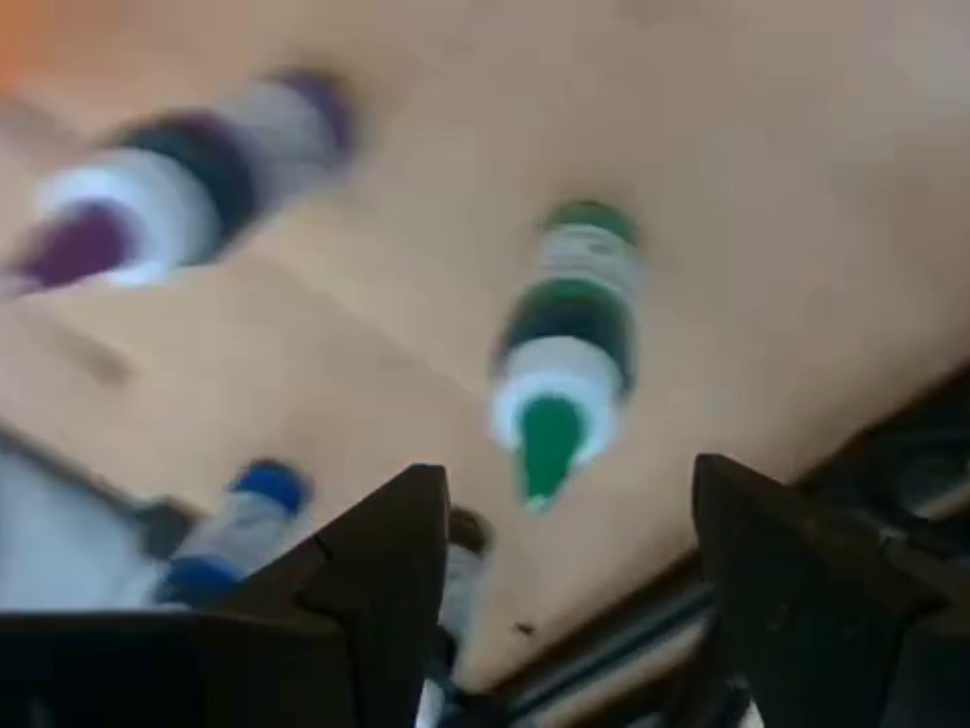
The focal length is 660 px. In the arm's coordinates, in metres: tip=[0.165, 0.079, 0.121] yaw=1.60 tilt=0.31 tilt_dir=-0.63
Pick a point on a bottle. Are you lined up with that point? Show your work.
Bottle: pixel (562, 362)
Spot straight below the gripper: (618, 213)
Error right in the picture ≈ -0.006 m
Error up in the picture ≈ -0.006 m
Picture right, in the arm's axes = (cos(yaw), sin(yaw)) = (cos(1.60), sin(1.60)) = (-0.029, 1.000)
Picture up, in the arm's axes = (-sin(yaw), cos(yaw)) = (-1.000, -0.029)
Move = error right · picture right + error up · picture up = -0.006 · (-0.029, 1.000) + (-0.006) · (-1.000, -0.029) = (0.006, -0.006) m
Target = tip + move = (0.165, 0.079) + (0.006, -0.006) = (0.171, 0.073) m
Length of the move = √(0.006² + (-0.006)²) = 0.008 m
Lined up (within 0.02 m)? 0.008 < 0.02, so yes
